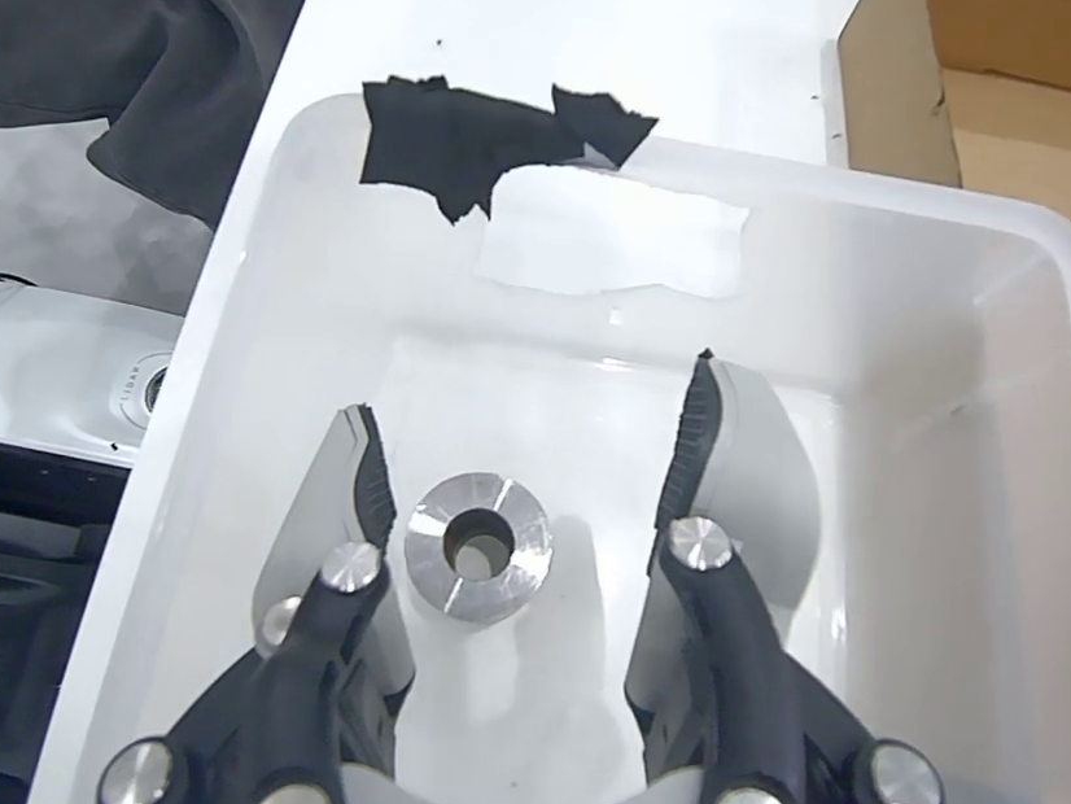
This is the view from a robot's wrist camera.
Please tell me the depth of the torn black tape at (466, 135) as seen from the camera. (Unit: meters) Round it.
Around 0.15 meters.

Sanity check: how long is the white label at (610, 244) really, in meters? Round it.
Looks like 0.07 meters.

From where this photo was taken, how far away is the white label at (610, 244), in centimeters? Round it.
Somewhere near 17 centimeters.

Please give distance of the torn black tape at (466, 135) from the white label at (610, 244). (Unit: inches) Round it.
That's roughly 2 inches.

